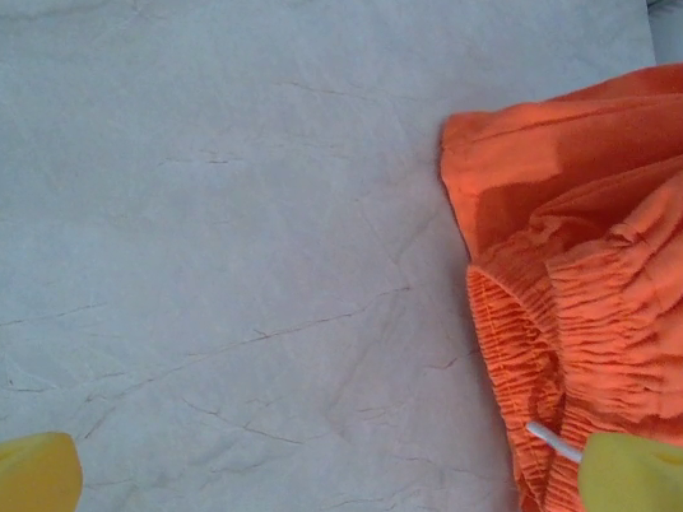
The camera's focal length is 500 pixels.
Point (83, 71) or the orange waistband near (523, 347), which one's closer?
A) the orange waistband near (523, 347)
B) point (83, 71)
B)
For point (645, 322) and point (377, 68), whose distance to the camera is larger?
A) point (645, 322)
B) point (377, 68)
B)
Point (365, 355) and point (464, 208): which is further from the camera?
A) point (464, 208)
B) point (365, 355)
A)
what is distance of point (363, 84) to the camera
A) 289mm
B) 103mm
C) 173mm
D) 483mm
A)
Give me the range from the camera to point (56, 170).
A) 387mm
B) 177mm
B)
Measure point (83, 71) to the orange waistband near (523, 347), straight line.
A) 250mm
B) 137mm
C) 457mm
D) 75mm
A)
How far is point (645, 322) to point (377, 68)?
A) 197mm
B) 90mm
A)
